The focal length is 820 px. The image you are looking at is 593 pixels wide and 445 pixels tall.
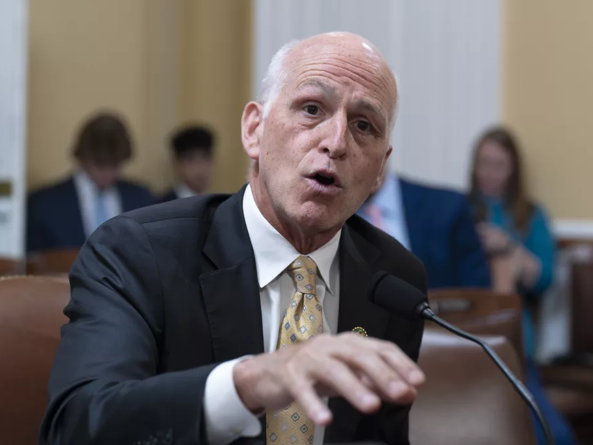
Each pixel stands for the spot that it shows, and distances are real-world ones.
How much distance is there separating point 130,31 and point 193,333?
435 cm

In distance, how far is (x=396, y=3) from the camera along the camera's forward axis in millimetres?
4845

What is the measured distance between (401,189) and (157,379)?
269 centimetres

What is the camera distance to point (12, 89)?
436 centimetres

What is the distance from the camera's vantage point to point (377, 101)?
4.75ft

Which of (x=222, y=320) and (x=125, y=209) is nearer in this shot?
(x=222, y=320)

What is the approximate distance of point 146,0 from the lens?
5.44 m

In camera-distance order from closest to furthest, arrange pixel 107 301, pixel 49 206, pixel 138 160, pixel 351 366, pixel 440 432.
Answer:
pixel 351 366
pixel 107 301
pixel 440 432
pixel 49 206
pixel 138 160

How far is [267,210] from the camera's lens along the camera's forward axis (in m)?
1.51

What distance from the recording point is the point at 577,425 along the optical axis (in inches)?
137

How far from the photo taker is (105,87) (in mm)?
5241

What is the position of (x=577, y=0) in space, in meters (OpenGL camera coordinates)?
(1.55, 1.22, -4.53)

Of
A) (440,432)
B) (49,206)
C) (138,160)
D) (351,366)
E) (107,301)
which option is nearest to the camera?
(351,366)

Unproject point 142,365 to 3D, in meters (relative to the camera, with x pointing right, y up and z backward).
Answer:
(-0.22, -0.21, -1.19)

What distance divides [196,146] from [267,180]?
380 centimetres

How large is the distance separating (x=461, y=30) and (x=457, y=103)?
415 millimetres

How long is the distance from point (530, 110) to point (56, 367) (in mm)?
3993

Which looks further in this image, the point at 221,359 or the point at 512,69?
the point at 512,69

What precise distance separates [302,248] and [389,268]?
0.76ft

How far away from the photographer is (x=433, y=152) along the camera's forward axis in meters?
4.80

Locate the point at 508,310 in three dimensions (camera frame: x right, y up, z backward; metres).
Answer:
(0.59, -0.24, -2.28)

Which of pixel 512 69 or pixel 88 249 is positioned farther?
pixel 512 69

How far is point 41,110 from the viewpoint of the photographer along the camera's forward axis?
490 cm
